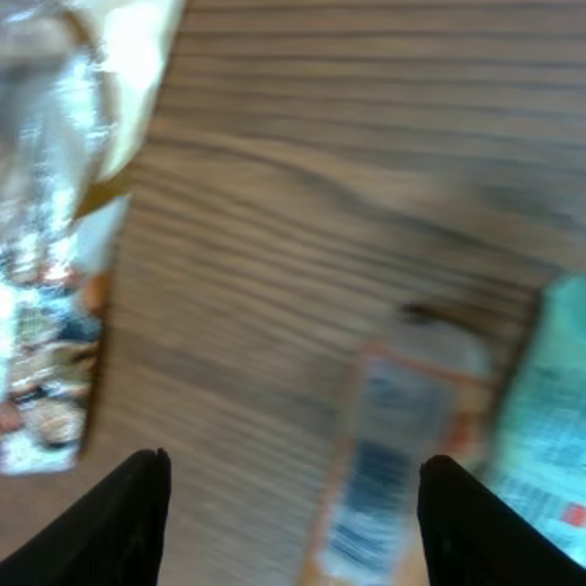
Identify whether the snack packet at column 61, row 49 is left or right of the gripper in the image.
Left

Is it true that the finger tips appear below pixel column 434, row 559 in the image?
No

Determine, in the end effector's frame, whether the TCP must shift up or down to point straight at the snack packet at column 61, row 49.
Up

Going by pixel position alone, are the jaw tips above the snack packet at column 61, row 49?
No

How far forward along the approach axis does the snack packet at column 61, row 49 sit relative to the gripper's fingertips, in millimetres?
About 113 mm

